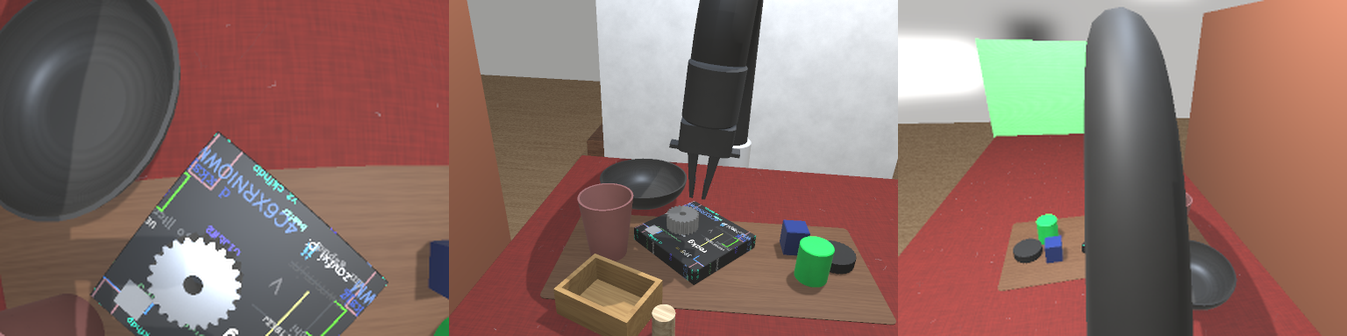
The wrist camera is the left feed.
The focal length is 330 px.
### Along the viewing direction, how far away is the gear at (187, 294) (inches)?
Around 6 in

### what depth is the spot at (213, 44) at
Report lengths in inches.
Around 9 in

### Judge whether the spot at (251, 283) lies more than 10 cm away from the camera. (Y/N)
Y

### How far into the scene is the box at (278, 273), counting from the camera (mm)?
Around 183 mm

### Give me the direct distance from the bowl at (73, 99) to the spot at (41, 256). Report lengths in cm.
Around 12 cm

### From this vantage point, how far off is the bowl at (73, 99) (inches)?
Around 9 in

